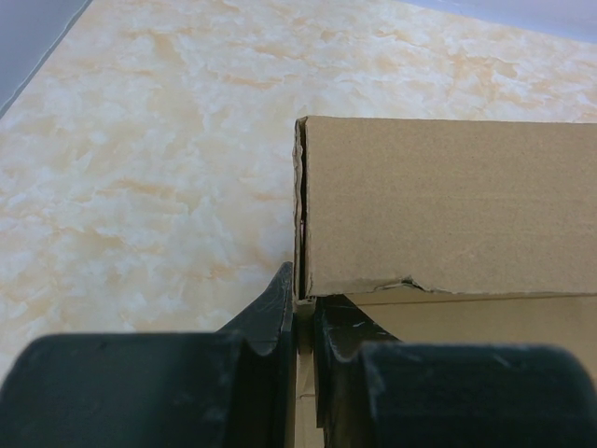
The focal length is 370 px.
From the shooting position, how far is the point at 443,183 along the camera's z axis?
98mm

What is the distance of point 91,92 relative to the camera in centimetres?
33.9

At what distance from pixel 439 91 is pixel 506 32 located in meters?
0.147

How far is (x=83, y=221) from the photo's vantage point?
11.09 inches

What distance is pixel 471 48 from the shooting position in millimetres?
414

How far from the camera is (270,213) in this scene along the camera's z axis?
0.979 ft

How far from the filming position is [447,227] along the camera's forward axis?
9.2cm

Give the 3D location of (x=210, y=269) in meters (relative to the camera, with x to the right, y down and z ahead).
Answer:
(-0.070, 0.033, 0.274)

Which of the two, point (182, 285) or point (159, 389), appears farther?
point (182, 285)

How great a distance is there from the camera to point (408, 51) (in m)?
0.401

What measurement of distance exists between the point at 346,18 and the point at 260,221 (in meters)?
0.280

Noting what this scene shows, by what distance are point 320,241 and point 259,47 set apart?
1.168ft

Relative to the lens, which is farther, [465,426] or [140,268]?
[140,268]

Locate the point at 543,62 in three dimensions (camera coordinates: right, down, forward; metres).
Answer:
(0.276, -0.187, 0.414)

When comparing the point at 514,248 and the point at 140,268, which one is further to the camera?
the point at 140,268

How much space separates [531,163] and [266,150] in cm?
24.9

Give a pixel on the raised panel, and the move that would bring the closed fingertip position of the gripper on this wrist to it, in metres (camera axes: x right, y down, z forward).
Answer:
(448, 205), offset (0.037, -0.024, -0.054)

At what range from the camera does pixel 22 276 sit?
259 mm
